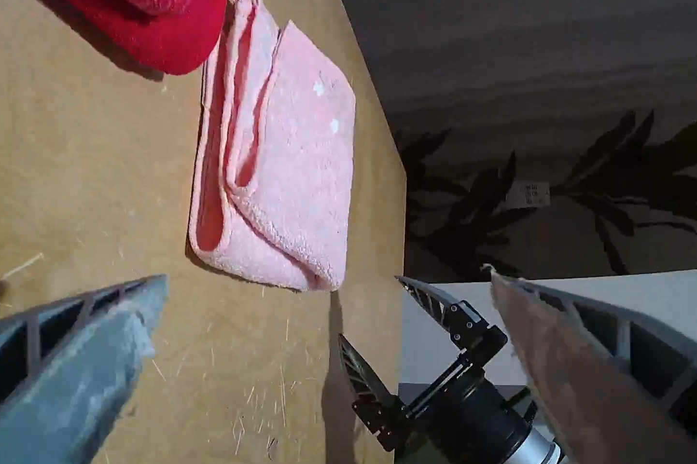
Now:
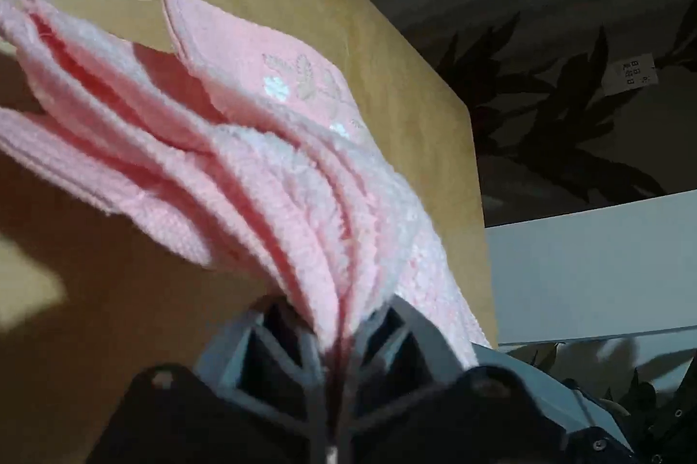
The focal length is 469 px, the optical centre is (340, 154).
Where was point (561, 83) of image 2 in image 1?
[474, 190]
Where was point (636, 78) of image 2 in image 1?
[533, 199]
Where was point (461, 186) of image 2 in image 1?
[395, 225]
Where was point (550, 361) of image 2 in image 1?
hidden
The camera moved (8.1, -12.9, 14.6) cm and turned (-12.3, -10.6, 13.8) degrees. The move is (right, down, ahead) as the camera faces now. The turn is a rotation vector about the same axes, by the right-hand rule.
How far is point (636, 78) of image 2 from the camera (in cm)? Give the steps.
Same point in image 1: (533, 199)
Lens distortion: too large to triangulate
Depth by eye ~ 105.0 cm
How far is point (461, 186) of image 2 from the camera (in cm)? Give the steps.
Same point in image 1: (395, 225)
Lens distortion: small
Without the rotation = (395, 225) rotated by (12.3, 10.6, -13.8) degrees = (489, 99)
Parallax in y = 99 - 186 = -87 px
Pixels from centre = 99 - 154 = -55 px
Depth = (focal length * move down - pixels from centre * move ahead) / parallax = (469 * (-12.9) - (-55) * 14.6) / (-87) = (-6050.1 - (-803)) / (-87) = -5247.1 / (-87) = 60.3 cm
